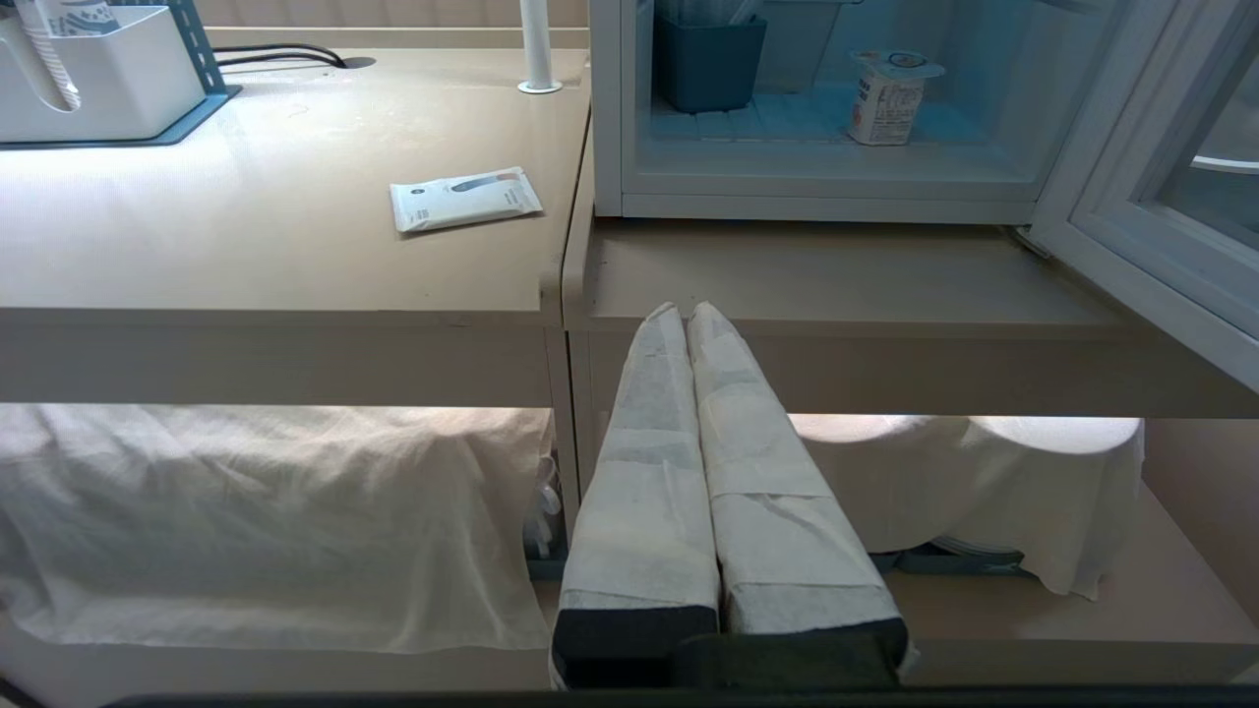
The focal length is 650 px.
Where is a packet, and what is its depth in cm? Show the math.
Position in the image: (448, 203)
Edges: (393, 209), (533, 189)
Size in pixels = sqrt((533 - 393)**2 + (209 - 189)**2) = 141 px
Actual size ~ 12.2 cm
Depth = focal length * actual size / size in pixels = 650 * 12.2 / 141 = 56.2 cm
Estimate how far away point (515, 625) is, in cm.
77.6
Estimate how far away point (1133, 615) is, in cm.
80.9
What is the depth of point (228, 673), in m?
0.84
